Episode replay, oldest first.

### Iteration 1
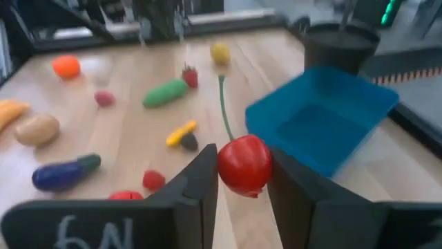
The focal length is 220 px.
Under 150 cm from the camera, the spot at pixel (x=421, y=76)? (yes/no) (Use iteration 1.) no

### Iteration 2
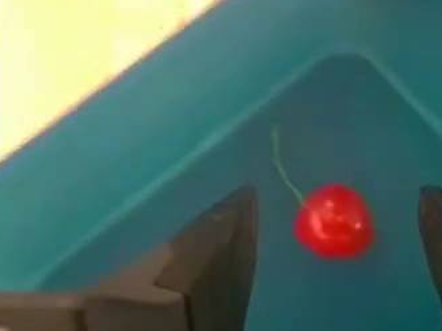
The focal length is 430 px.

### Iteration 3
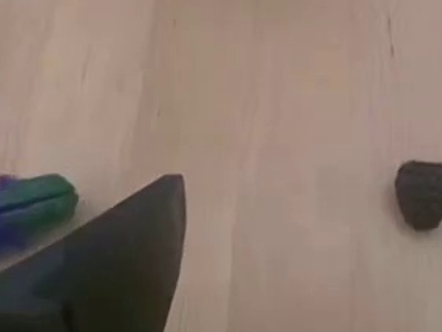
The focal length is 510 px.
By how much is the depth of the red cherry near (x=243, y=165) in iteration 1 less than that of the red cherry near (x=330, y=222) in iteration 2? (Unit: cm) 6 cm

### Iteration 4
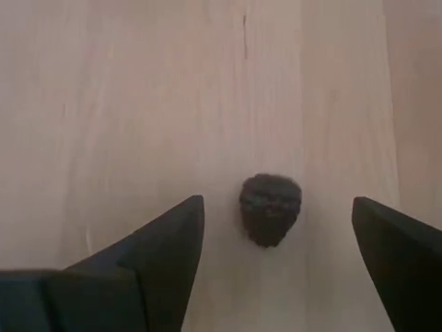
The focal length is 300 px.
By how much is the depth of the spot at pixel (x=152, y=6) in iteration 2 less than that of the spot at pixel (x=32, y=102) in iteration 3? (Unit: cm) 4 cm
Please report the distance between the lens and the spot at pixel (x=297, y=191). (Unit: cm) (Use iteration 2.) roughly 17 cm
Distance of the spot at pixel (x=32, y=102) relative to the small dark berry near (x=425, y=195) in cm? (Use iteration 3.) roughly 18 cm
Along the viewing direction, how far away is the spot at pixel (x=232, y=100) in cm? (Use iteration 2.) roughly 17 cm
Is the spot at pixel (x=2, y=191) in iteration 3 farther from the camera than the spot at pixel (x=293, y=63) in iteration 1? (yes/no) no
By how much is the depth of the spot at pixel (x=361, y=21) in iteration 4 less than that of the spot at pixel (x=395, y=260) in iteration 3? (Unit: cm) 6 cm
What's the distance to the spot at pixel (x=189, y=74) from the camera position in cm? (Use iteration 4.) roughly 13 cm
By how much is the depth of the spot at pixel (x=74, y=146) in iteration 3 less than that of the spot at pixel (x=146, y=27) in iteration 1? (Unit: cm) 41 cm
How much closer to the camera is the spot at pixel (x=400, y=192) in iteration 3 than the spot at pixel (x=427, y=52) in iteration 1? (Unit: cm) 236 cm
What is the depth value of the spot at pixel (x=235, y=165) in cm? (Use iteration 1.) roughly 10 cm
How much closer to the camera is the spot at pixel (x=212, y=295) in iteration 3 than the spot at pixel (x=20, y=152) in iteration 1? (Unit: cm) 13 cm
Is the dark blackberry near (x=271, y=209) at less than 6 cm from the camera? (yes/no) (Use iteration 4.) no
